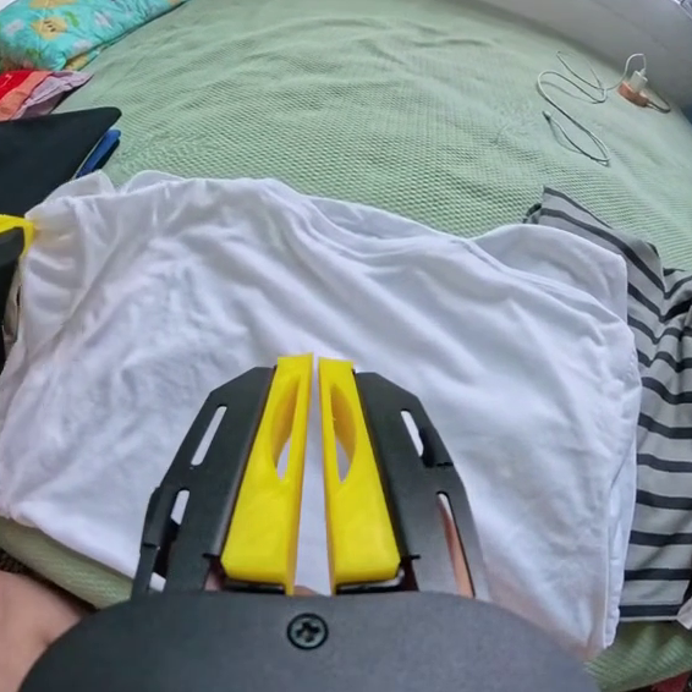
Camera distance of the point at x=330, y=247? ~10.4 inches
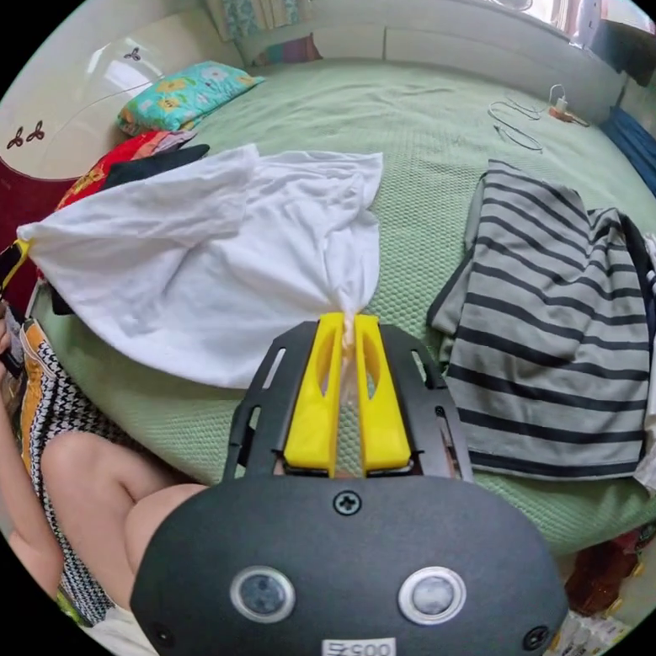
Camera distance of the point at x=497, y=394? ~6.0 inches
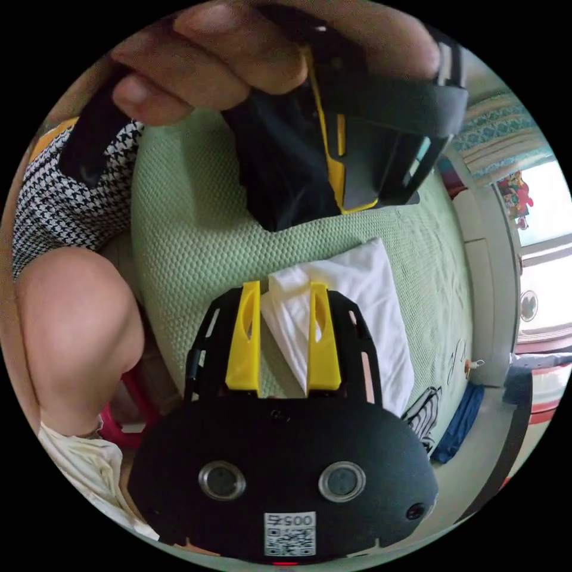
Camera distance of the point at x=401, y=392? ~7.3 inches
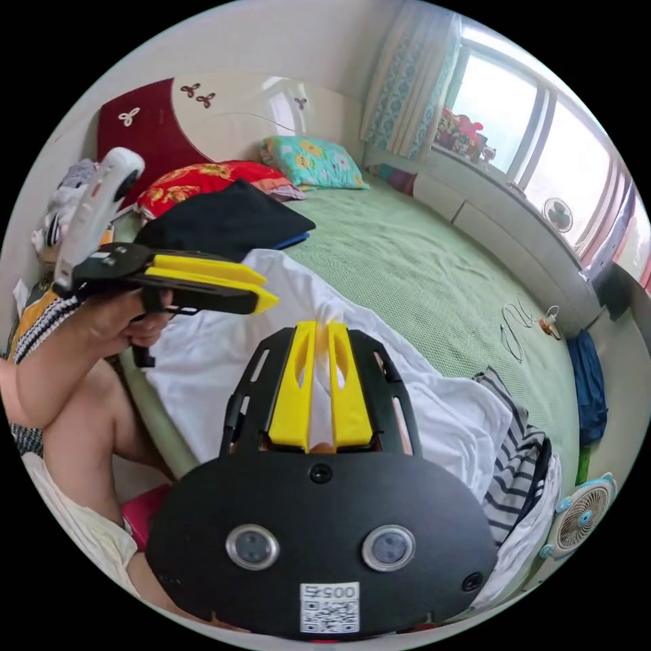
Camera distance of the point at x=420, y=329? ~13.1 inches
